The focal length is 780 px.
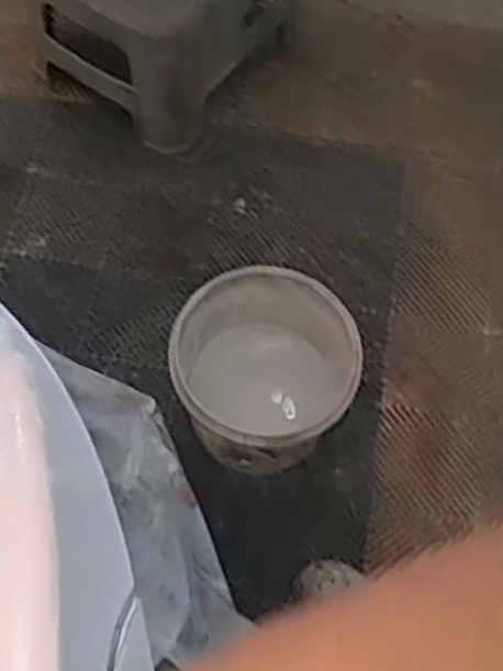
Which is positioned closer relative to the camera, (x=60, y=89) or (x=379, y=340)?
(x=379, y=340)

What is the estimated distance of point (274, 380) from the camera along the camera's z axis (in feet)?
4.655

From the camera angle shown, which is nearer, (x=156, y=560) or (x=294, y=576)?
(x=156, y=560)

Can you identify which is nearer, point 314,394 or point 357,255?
point 314,394

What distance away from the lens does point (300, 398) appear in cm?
142.9

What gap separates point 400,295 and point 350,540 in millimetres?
571

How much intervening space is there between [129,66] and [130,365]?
1.942ft

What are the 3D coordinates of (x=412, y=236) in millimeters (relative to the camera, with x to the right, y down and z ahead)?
(353, -216, 1725)

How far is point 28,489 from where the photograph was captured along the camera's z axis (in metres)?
0.627

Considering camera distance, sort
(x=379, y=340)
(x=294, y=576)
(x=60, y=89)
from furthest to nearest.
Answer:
(x=60, y=89) → (x=379, y=340) → (x=294, y=576)

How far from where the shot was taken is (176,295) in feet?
5.207

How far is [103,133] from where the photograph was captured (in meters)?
1.796

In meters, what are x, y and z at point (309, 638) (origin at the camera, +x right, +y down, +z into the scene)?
(0.021, 0.109, 0.277)

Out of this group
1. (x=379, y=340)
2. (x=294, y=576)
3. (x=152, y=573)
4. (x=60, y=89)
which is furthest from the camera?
(x=60, y=89)

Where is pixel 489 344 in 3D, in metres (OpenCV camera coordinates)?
(0.504, 0.019, 1.656)

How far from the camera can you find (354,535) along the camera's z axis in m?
1.430

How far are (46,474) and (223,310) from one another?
750 millimetres

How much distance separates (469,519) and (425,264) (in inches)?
22.91

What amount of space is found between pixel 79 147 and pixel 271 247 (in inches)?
19.46

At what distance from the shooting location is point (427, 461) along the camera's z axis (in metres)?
1.489

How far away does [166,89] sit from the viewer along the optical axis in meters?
1.621

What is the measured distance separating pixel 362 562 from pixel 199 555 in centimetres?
54.8

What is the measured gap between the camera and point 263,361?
141.1 cm
